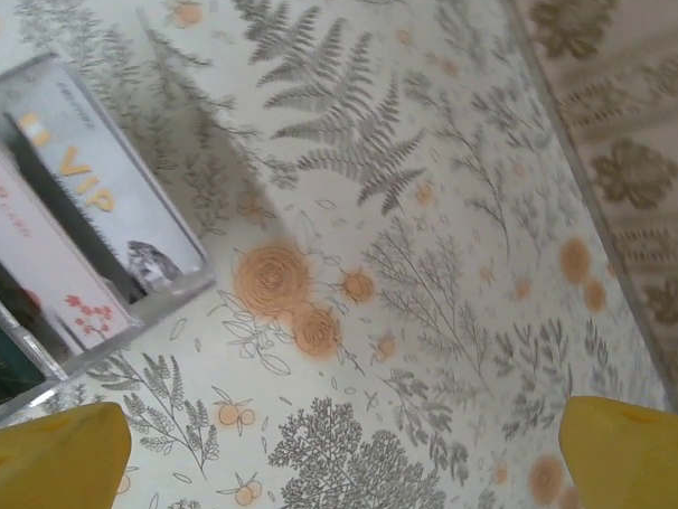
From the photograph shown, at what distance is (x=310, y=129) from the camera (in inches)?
10.47

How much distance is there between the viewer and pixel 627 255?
41.7cm

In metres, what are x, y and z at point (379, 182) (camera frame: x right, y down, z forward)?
(0.027, -0.047, 0.287)

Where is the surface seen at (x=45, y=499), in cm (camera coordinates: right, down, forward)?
(-4.7, 3.9, 6.9)

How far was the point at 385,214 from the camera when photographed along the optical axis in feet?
0.946

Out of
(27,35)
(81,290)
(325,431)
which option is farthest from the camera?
(325,431)

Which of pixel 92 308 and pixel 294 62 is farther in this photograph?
pixel 294 62

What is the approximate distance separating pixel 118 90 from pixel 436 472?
30.9 cm

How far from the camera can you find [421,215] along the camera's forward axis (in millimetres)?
301

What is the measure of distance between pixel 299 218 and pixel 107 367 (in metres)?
0.128

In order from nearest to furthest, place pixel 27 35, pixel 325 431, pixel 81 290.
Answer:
pixel 81 290 < pixel 27 35 < pixel 325 431

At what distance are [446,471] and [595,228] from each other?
0.246 metres

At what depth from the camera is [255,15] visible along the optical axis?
0.825ft

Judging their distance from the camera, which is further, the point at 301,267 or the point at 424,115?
the point at 424,115

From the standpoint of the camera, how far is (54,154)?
166 millimetres

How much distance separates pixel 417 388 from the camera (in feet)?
0.976

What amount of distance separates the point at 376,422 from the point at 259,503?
0.279ft

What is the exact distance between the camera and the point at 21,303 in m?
0.174

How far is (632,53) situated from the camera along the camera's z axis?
0.321m

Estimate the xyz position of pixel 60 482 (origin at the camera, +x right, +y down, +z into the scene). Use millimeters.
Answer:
(-47, 39, 73)

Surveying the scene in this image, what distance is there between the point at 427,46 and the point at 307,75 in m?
0.099

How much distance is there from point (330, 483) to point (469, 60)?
308 millimetres

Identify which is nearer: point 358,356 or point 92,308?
point 92,308
